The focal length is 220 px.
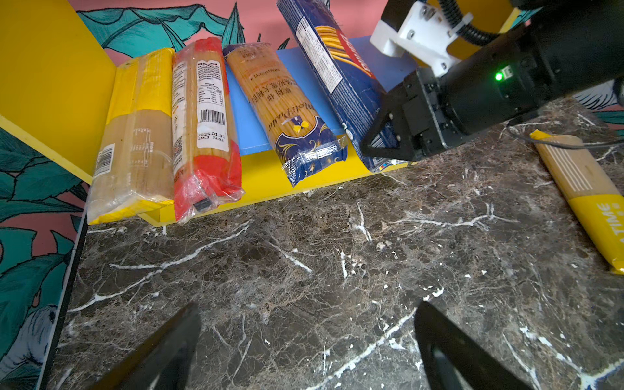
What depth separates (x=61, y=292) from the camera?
0.382 m

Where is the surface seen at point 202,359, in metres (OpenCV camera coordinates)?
(-0.140, 0.218, 0.298)

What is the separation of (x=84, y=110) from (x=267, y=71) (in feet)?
0.769

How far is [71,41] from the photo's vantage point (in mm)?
275

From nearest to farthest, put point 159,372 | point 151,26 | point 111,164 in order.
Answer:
point 159,372
point 111,164
point 151,26

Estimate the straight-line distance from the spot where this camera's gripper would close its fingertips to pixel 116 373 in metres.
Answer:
0.062

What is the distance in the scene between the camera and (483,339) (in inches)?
12.02

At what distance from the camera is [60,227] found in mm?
403

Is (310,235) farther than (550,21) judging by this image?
Yes

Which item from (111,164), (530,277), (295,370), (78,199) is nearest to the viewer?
(111,164)

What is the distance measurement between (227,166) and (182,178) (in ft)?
0.150

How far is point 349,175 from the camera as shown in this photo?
0.430m

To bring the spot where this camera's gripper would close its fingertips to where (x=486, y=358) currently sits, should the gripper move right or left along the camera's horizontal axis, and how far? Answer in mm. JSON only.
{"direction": "right", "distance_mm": 53}

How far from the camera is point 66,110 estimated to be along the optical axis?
0.810 feet

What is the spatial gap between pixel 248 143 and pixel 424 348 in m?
0.270

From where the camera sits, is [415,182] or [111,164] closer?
[111,164]

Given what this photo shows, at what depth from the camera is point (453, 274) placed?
0.346m

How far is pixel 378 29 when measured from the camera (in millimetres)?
223

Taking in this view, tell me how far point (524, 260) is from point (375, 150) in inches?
13.20

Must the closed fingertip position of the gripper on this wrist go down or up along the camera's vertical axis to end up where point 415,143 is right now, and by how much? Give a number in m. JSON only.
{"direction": "up", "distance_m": 0.088}

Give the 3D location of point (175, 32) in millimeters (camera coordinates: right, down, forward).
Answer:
(-246, -275, 414)

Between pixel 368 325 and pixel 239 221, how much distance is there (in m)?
0.260

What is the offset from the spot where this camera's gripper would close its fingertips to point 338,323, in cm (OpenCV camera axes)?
(4.8, 13.2, 22.3)

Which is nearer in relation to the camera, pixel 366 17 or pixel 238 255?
pixel 238 255

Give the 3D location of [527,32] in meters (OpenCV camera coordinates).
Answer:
(0.142, -0.093, 0.139)

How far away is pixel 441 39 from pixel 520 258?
359 mm

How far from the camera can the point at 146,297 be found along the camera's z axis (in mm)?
336
